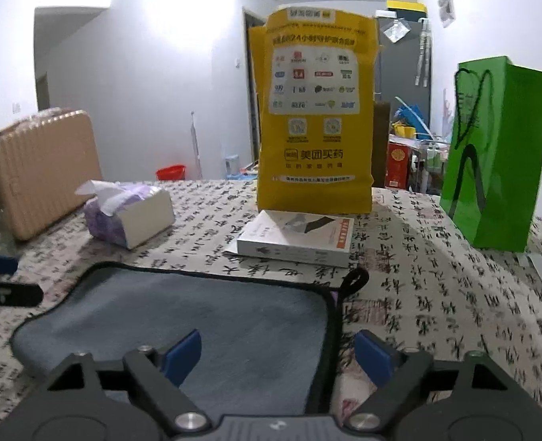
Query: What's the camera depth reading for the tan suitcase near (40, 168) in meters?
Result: 0.487 meters
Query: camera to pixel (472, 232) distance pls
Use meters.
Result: 0.352 meters
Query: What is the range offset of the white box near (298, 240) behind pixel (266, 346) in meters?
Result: 0.136 meters
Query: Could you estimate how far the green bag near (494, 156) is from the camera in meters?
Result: 0.298 meters
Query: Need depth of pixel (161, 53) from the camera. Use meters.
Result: 2.570 meters
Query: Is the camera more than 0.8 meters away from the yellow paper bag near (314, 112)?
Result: No
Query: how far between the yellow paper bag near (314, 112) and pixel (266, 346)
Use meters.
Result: 0.296 meters
